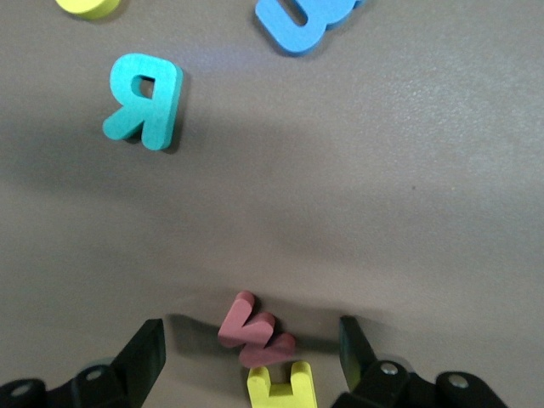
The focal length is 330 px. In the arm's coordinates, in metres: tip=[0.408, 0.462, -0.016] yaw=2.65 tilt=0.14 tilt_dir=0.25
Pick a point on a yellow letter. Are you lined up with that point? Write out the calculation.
Yellow letter: pixel (280, 387)
Going straight down, the gripper lands at: (252, 325)
Gap right in the picture ≈ 0.015 m
Gap up in the picture ≈ -0.022 m
Picture right, in the arm's axes = (cos(yaw), sin(yaw)) = (cos(2.65), sin(2.65)) = (-0.882, 0.472)
Picture up, in the arm's axes = (-sin(yaw), cos(yaw)) = (-0.472, -0.882)
Move = gap right × picture right + gap up × picture up = 0.015 × (-0.882, 0.472) + (-0.022) × (-0.472, -0.882) = (-0.003, 0.026) m
New position = tip + move = (0.408, 0.462) + (-0.003, 0.026) = (0.405, 0.488) m
Distance to move = √((-0.003)² + 0.026²) = 0.026 m
Lined up (within 0.02 m)? 0.026 ≥ 0.02, so no
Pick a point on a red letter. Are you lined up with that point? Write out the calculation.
Red letter: pixel (255, 329)
Going straight down, the gripper lands at: (252, 325)
Gap right in the picture ≈ 0.005 m
Gap up in the picture ≈ 0.010 m
Picture right, in the arm's axes = (cos(yaw), sin(yaw)) = (cos(2.65), sin(2.65)) = (-0.882, 0.472)
Picture up, in the arm's axes = (-sin(yaw), cos(yaw)) = (-0.472, -0.882)
Move = gap right × picture right + gap up × picture up = 0.005 × (-0.882, 0.472) + 0.010 × (-0.472, -0.882) = (-0.009, -0.006) m
New position = tip + move = (0.408, 0.462) + (-0.009, -0.006) = (0.399, 0.456) m
Distance to move = √((-0.009)² + (-0.006)²) = 0.011 m
Lined up (within 0.02 m)? 0.011 < 0.02, so yes
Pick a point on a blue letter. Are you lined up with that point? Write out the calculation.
Blue letter: pixel (303, 22)
Going straight down, the gripper lands at: (252, 325)
Gap right in the picture ≈ 0.025 m
Gap up in the picture ≈ 0.134 m
Picture right, in the arm's axes = (cos(yaw), sin(yaw)) = (cos(2.65), sin(2.65)) = (-0.882, 0.472)
Picture up, in the arm's axes = (-sin(yaw), cos(yaw)) = (-0.472, -0.882)
Move = gap right × picture right + gap up × picture up = 0.025 × (-0.882, 0.472) + 0.134 × (-0.472, -0.882) = (-0.085, -0.106) m
New position = tip + move = (0.408, 0.462) + (-0.085, -0.106) = (0.323, 0.356) m
Distance to move = √((-0.085)² + (-0.106)²) = 0.136 m
Lined up (within 0.02 m)? 0.136 ≥ 0.02, so no
